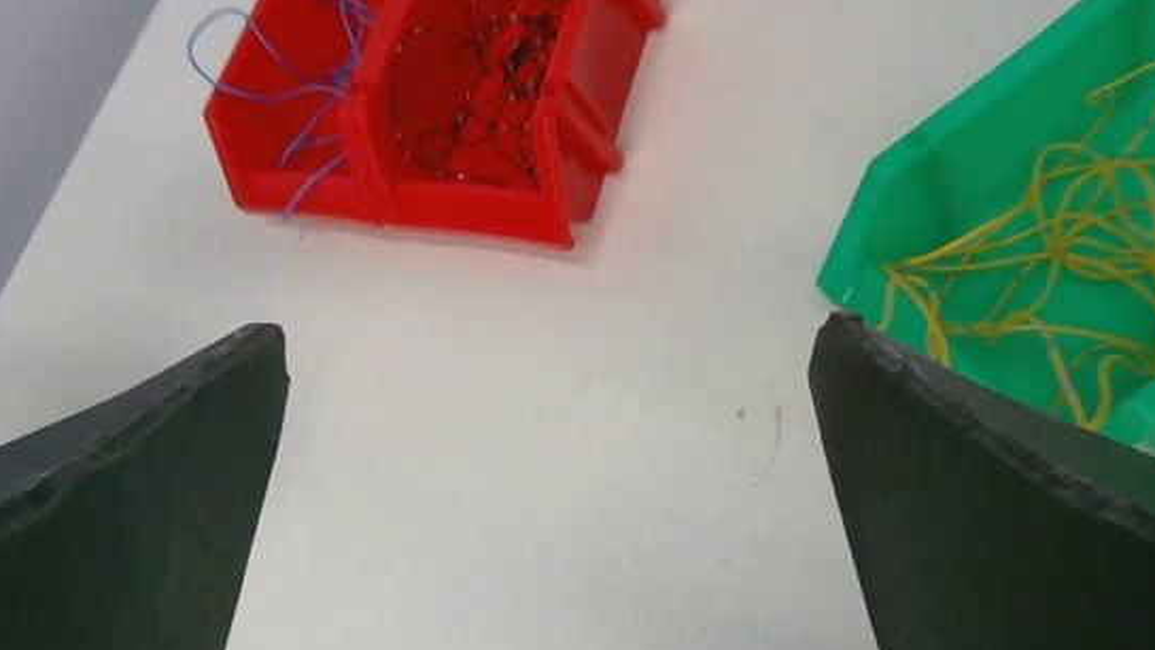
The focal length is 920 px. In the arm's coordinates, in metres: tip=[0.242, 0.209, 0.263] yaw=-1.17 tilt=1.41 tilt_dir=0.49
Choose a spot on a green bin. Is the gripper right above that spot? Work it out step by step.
Green bin: at (1013, 113)
Spot straight below the gripper: (862, 560)
Offset right in the picture ≈ 0.087 m
Offset up in the picture ≈ 0.138 m
Picture right, in the arm's axes = (cos(yaw), sin(yaw)) = (cos(-1.17), sin(-1.17)) = (0.390, -0.921)
Picture up, in the arm's axes = (-sin(yaw), cos(yaw)) = (0.921, 0.390)
Move = offset right * picture right + offset up * picture up = 0.087 * (0.390, -0.921) + 0.138 * (0.921, 0.390) = (0.161, -0.026) m
Goal = tip + move = (0.242, 0.209) + (0.161, -0.026) = (0.403, 0.183) m
Length of the move = sqrt(0.161^2 + (-0.026)^2) = 0.163 m
Lined up (within 0.02 m)? 0.163 >= 0.02, so no
